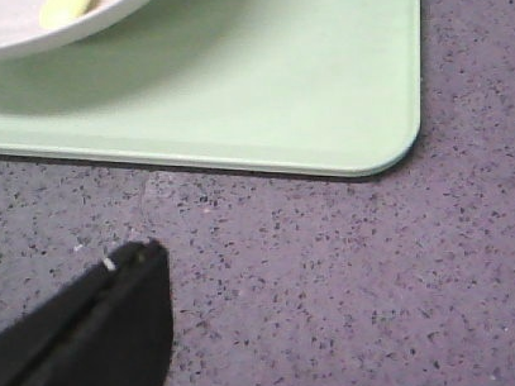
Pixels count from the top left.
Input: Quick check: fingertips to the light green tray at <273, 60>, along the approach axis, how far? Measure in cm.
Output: 23.8 centimeters or so.
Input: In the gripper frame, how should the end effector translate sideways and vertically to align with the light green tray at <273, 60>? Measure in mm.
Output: The in-plane displacement from the gripper axis to the light green tray at <273, 60> amounts to 46 millimeters to the left and 24 millimeters down.
